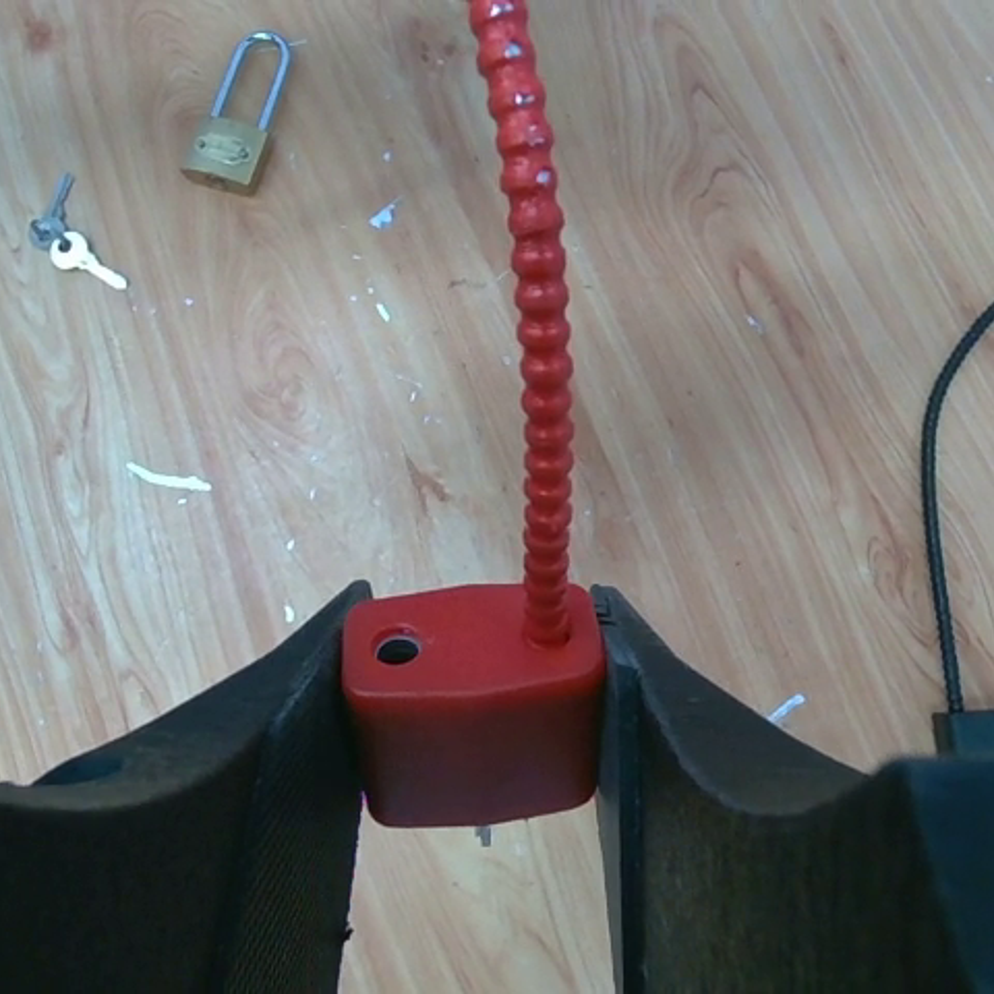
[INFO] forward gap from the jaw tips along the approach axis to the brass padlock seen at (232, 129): 27 cm
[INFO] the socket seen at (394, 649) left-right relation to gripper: Left
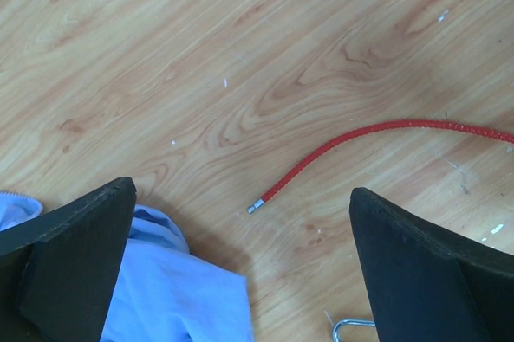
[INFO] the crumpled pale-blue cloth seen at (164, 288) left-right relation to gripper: Left
